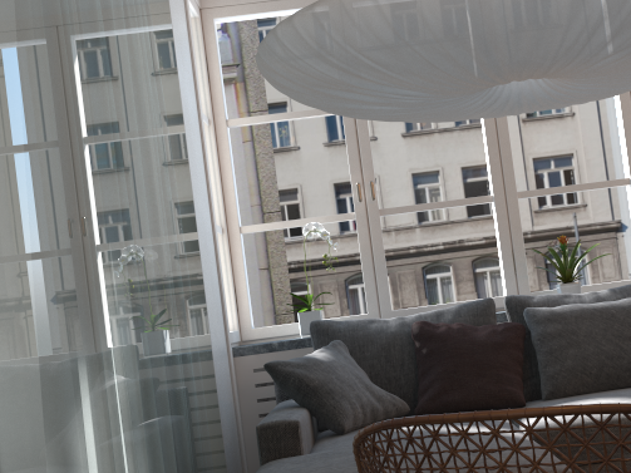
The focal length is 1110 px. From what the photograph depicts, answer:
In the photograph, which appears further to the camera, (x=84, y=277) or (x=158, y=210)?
(x=158, y=210)

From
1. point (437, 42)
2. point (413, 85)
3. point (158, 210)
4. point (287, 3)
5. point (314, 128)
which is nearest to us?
point (437, 42)

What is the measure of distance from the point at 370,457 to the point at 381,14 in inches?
44.0

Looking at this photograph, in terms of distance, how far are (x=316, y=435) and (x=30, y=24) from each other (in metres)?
2.54

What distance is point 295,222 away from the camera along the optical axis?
18.0 ft

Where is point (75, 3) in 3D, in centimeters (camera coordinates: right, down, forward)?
(-61, -60, 295)

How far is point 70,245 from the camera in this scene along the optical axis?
8.45ft

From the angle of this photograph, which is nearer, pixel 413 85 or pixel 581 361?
pixel 413 85

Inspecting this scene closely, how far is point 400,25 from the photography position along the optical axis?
8.48 feet

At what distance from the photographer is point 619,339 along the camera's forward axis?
4.53 metres

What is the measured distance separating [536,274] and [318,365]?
55.2m

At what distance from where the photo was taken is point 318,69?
286 cm

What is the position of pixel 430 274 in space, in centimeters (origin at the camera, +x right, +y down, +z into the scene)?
(634, 207, 6063)

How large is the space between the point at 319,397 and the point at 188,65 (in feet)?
5.27

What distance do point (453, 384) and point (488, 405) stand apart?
0.17m

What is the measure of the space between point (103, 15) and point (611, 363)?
247 cm

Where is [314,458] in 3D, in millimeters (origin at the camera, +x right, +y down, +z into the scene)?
(-3, 729, 3633)

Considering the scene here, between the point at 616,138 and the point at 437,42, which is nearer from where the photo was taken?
the point at 437,42

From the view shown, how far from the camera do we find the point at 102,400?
8.73 ft

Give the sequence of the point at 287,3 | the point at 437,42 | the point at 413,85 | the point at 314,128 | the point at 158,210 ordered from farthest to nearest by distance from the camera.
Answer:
the point at 314,128
the point at 287,3
the point at 158,210
the point at 413,85
the point at 437,42

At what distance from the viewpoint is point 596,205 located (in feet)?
188

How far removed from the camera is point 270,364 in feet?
14.4

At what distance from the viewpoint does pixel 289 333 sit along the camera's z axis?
17.8ft
